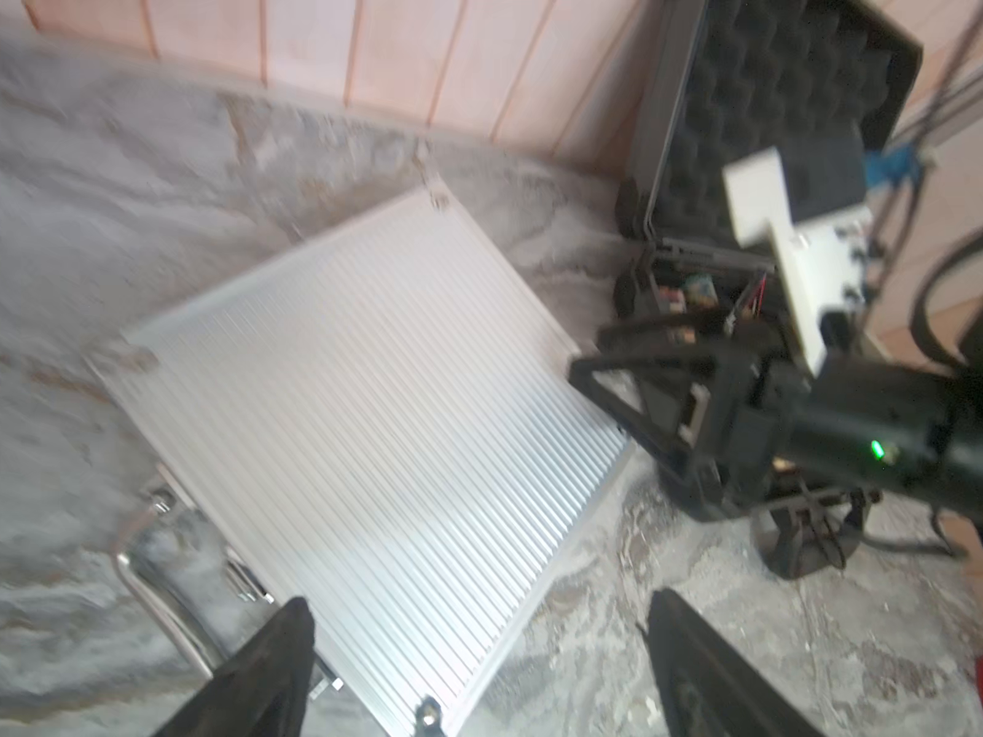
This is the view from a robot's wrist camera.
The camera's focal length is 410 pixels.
Side to side, the width of the ribbed silver case is about 19.4 centimeters.
The ribbed silver case is at a depth of 19.5 centimeters.
